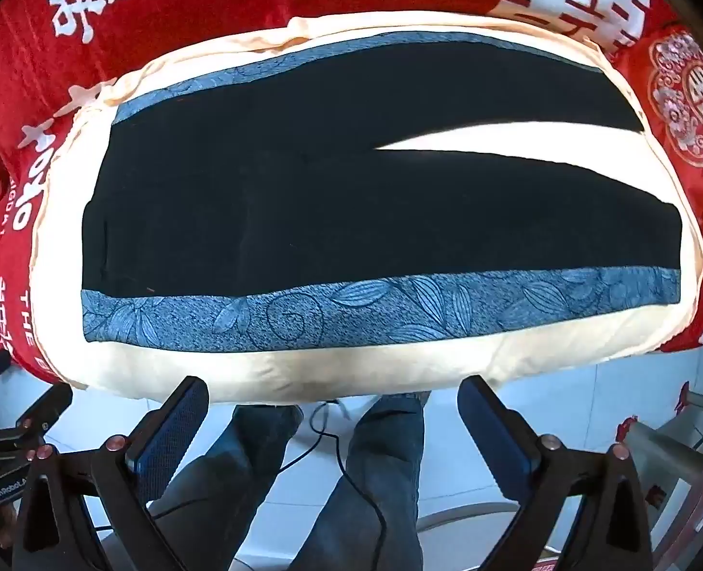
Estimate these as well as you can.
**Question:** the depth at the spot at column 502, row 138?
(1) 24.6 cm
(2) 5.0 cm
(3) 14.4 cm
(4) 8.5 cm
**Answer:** (1)

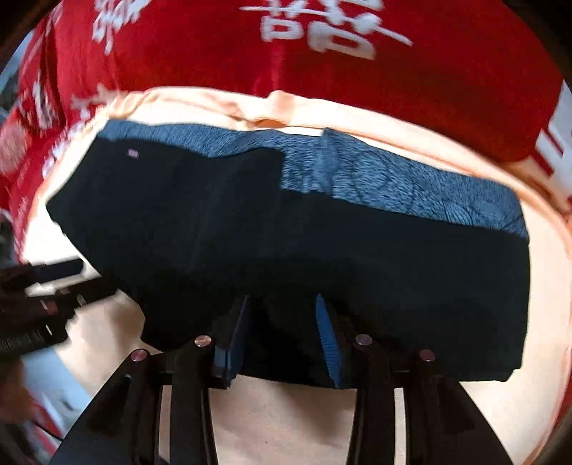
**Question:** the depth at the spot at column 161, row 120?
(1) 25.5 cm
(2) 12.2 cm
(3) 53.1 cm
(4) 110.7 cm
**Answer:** (1)

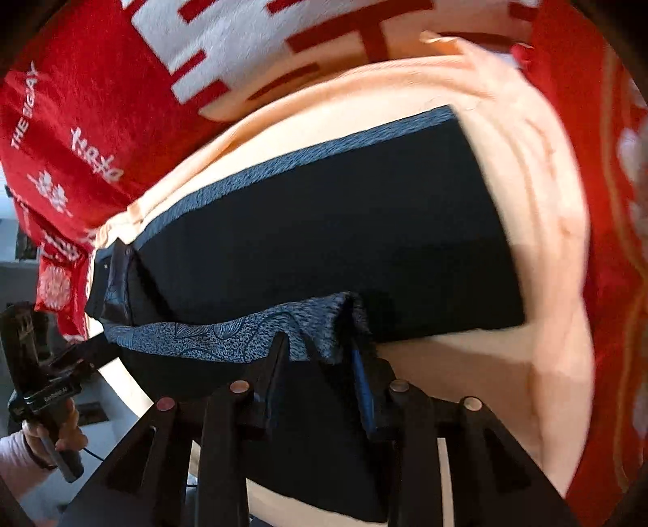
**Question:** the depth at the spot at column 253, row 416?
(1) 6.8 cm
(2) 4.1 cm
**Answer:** (1)

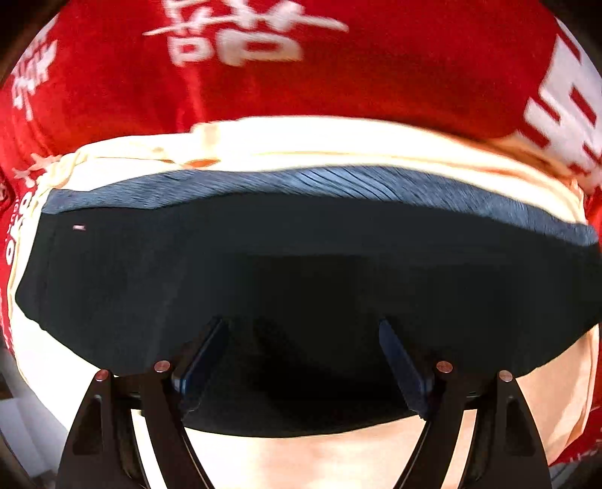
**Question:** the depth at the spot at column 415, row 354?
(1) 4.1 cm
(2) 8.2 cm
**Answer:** (2)

